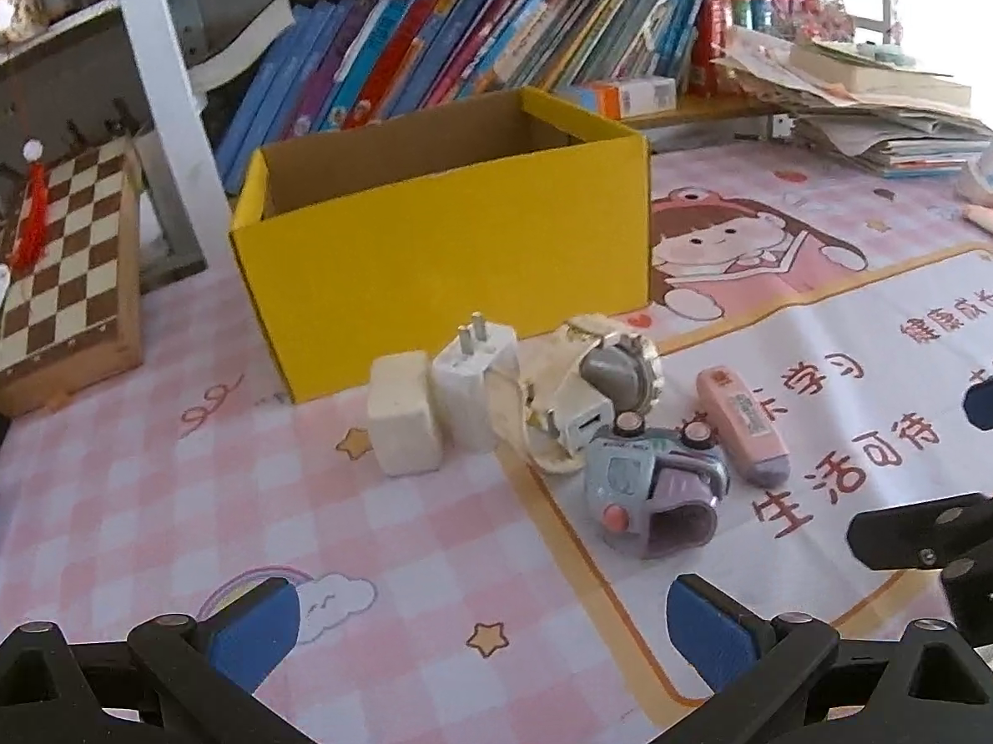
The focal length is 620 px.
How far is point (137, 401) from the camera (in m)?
0.406
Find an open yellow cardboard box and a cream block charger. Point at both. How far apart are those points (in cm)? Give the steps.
Open yellow cardboard box: pixel (451, 250), depth ~ 33.6 cm
Cream block charger: pixel (405, 425), depth ~ 29.1 cm
Offset in the image plane ~ 10.0 cm
Depth offset = 33.6 - 29.1 = 4.5 cm
Straight-line distance = sqrt(offset in the image plane**2 + depth offset**2) = sqrt(10.0**2 + 4.5**2) = 11.0 cm
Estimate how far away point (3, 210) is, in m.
0.588
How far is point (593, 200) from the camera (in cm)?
33.8
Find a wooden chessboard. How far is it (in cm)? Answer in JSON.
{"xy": [67, 284], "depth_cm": 42.7}
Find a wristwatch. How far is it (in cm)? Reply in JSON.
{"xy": [601, 384], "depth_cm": 30.0}
